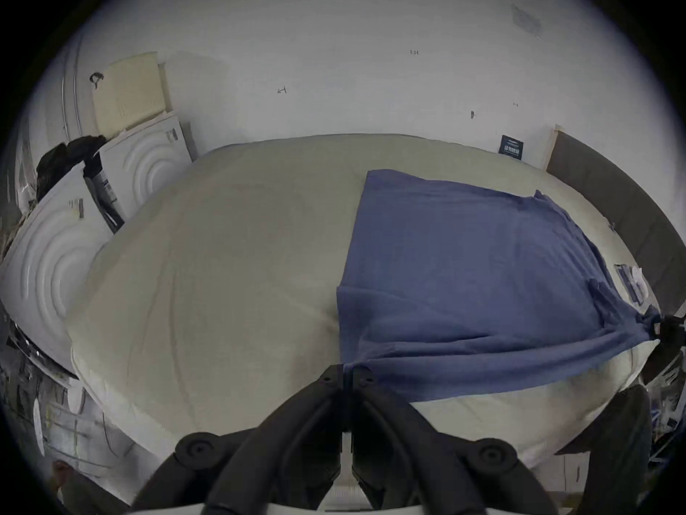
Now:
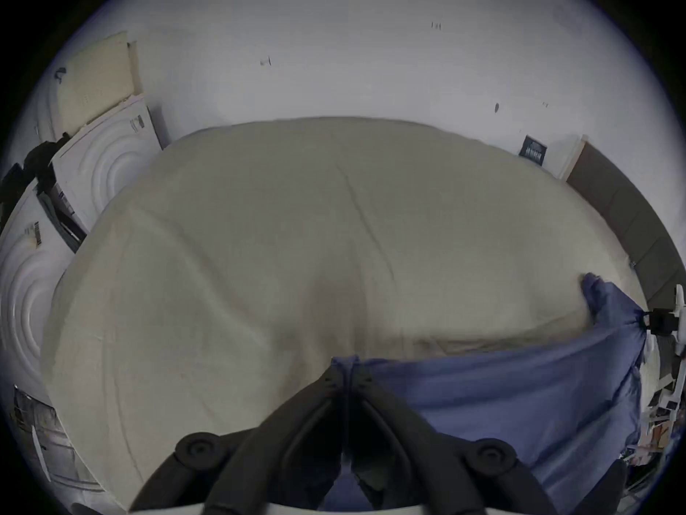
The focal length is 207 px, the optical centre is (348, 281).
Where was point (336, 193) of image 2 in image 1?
[346, 173]
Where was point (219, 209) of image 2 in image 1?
[265, 183]
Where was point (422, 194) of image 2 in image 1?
[404, 172]
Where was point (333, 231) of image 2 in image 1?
[345, 188]
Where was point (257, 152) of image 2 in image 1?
[285, 156]
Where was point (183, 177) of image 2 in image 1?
[225, 172]
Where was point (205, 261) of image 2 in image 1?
[261, 205]
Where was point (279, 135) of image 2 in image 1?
[298, 146]
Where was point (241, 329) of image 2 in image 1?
[290, 228]
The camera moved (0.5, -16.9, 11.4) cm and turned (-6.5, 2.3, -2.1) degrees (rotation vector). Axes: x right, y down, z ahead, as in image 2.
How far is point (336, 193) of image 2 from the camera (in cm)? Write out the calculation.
Same point in image 1: (346, 173)
Lens distortion: too large to triangulate
Depth by eye ≈ 30.3 cm
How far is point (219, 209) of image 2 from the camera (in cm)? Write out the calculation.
Same point in image 1: (265, 183)
Lens distortion: too large to triangulate
Depth by eye ≈ 28.0 cm
